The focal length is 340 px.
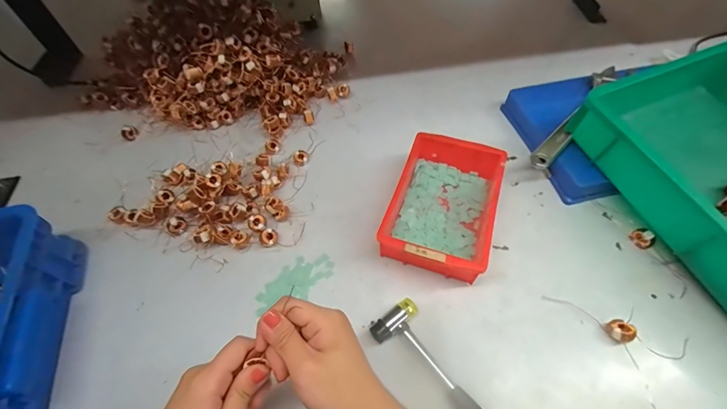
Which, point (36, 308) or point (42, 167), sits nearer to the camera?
point (36, 308)

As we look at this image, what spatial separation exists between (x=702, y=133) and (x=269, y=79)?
681 mm

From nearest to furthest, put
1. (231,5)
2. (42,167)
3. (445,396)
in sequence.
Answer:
(445,396) < (231,5) < (42,167)

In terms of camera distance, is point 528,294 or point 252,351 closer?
point 252,351

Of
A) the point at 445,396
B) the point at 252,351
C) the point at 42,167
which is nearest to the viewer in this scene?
the point at 252,351

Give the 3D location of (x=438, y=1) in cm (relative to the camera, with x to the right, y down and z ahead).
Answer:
(23.1, -62.3, 102.8)

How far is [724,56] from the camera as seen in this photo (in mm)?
489

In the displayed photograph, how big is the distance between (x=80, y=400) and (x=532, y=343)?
1.699 ft

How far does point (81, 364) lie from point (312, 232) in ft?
1.02

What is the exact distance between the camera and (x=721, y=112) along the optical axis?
0.52 m

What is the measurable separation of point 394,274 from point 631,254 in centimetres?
32.2

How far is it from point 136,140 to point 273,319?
524 millimetres

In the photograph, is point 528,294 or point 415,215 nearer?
point 528,294

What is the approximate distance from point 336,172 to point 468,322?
0.31 metres

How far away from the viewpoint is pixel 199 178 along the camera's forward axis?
0.49 metres

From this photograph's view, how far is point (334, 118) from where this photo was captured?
614 millimetres

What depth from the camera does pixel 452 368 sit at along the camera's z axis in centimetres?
36.9

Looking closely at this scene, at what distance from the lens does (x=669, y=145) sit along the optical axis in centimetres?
49.9

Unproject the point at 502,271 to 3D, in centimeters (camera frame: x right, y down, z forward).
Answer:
(18.5, 8.9, 44.5)

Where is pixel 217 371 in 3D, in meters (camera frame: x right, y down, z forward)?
(-0.111, 0.127, 0.256)

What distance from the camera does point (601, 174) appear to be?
1.578ft

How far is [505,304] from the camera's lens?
416 mm

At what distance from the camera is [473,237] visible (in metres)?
0.46
